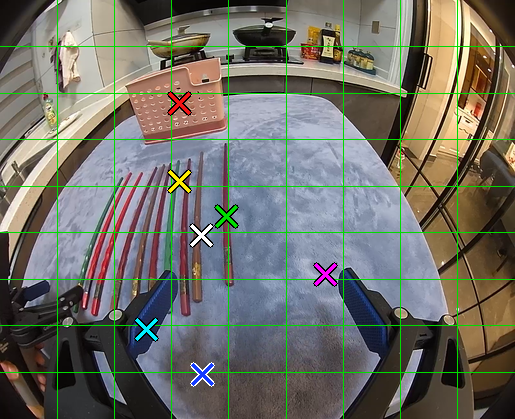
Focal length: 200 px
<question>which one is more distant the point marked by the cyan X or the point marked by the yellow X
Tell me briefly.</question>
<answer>Probably the point marked by the yellow X.</answer>
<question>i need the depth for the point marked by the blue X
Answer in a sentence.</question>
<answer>Its depth is about 0.124 m.</answer>
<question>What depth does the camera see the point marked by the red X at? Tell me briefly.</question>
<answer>Depth: 0.302 m.</answer>
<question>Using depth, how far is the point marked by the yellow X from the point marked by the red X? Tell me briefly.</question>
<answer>Roughly 0.159 m.</answer>
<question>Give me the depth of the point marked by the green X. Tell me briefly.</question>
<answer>0.227 m, roughly.</answer>
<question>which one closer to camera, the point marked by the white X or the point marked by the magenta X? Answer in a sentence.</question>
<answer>It looks like the point marked by the magenta X is nearer.</answer>
